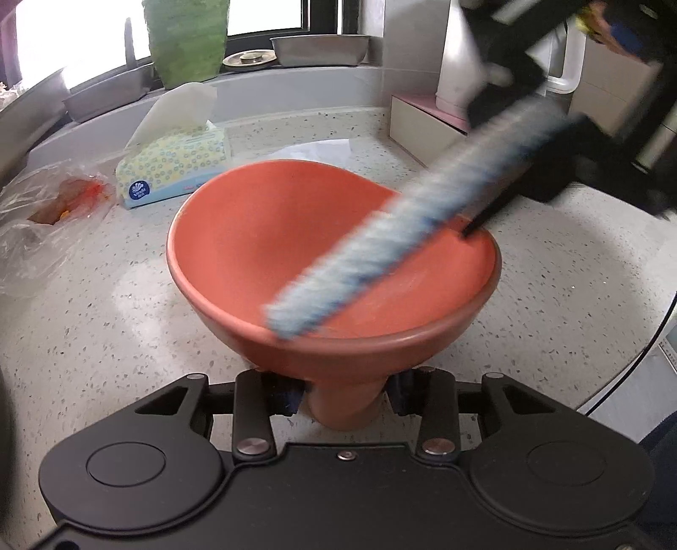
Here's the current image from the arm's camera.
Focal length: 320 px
Question: So how far away from us is the spot at pixel x=605, y=167 in this picture? Measure in millimeters. Format: JSON
Answer: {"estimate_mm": 88}

Question: So how far away from us is the spot at pixel x=116, y=344 in this picture? Measure in millimeters. Format: JSON
Answer: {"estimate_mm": 162}

Question: So how far away from us is the spot at pixel x=216, y=32 in this picture? Measure in millimeters. Format: JSON
Answer: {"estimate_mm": 280}

Question: So how far away from us is the spot at pixel x=189, y=356 in this picture? Measure in millimeters. Format: JSON
Answer: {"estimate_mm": 162}

